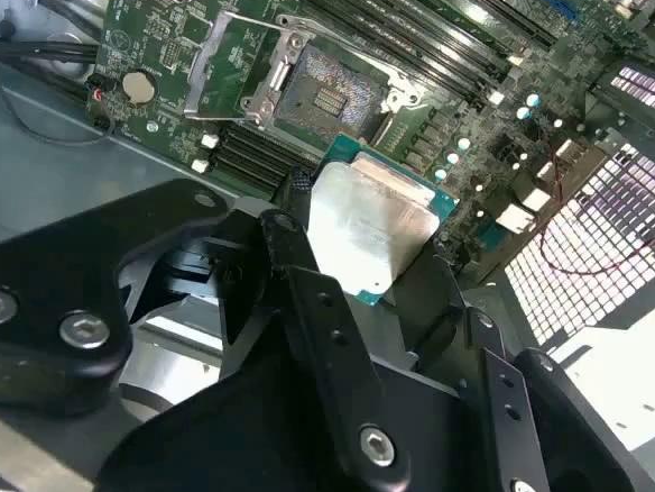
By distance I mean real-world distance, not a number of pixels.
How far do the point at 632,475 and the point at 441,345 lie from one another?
0.156 feet

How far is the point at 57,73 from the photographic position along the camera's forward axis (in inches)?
11.99

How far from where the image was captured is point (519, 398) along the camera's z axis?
3.45 inches

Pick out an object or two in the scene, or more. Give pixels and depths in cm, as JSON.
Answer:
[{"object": "cpu", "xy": [368, 224], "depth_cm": 14.4}]

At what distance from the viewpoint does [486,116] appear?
27.9 centimetres

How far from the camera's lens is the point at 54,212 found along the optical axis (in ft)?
0.77

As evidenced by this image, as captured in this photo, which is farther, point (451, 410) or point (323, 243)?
point (323, 243)

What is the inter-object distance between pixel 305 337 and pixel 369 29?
24.1 centimetres

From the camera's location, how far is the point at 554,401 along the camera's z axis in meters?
0.10

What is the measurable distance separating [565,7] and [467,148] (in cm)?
9.7

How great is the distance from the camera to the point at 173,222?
0.298ft

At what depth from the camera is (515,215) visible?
0.30 meters

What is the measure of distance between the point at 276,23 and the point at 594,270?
23.4cm

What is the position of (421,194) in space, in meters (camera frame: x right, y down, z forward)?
(0.029, -0.016, 0.139)

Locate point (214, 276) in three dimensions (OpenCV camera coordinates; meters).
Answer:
(-0.026, 0.007, 0.105)

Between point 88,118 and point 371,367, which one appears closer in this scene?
point 371,367

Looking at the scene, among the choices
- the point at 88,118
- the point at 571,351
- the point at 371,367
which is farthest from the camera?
the point at 88,118

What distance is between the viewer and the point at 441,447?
0.07 m
